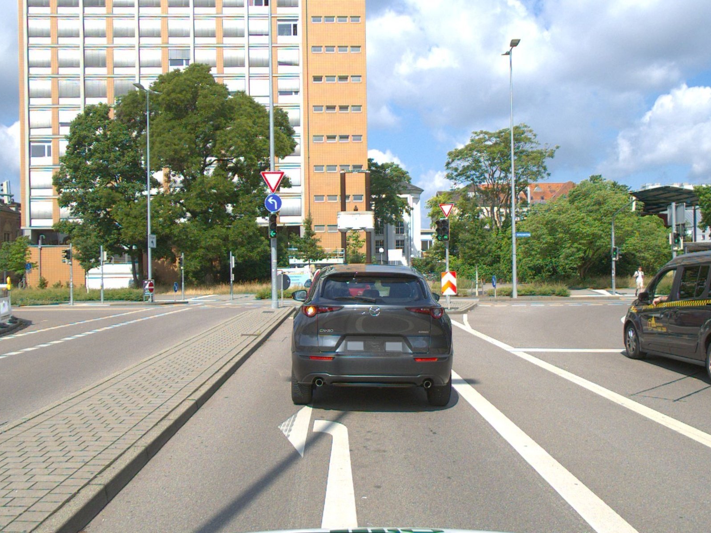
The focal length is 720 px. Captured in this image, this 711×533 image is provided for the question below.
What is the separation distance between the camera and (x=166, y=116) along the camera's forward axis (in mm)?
63465

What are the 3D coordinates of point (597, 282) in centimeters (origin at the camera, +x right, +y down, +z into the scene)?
(1967, 122, 5856)

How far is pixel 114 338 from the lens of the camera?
1613 centimetres

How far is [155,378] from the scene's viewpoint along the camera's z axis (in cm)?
898

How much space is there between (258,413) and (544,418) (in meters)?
2.96

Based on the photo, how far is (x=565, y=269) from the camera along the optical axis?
66.1m

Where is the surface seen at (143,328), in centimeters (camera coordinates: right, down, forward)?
(-554, 155, 1869)

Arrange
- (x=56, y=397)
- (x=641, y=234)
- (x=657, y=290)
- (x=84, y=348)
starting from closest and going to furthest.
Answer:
1. (x=56, y=397)
2. (x=657, y=290)
3. (x=84, y=348)
4. (x=641, y=234)

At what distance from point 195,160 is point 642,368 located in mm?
54669

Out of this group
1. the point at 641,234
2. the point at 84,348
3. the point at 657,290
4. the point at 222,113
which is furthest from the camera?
the point at 222,113

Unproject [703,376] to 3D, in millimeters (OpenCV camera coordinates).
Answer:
(5022, 1514, 10412)

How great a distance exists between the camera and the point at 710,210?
64326mm

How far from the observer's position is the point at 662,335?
38.3 feet

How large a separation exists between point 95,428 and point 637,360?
9207 millimetres

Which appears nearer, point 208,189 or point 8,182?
point 8,182

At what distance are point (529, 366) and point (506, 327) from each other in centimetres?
764

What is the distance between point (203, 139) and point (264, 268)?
1317cm

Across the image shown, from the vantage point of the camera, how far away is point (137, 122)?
232 ft

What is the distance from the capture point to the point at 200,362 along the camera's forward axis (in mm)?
10479

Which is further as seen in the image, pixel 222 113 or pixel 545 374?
pixel 222 113

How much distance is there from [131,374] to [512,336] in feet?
31.4

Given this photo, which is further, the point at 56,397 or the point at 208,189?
the point at 208,189

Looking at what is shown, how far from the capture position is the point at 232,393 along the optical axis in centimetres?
857
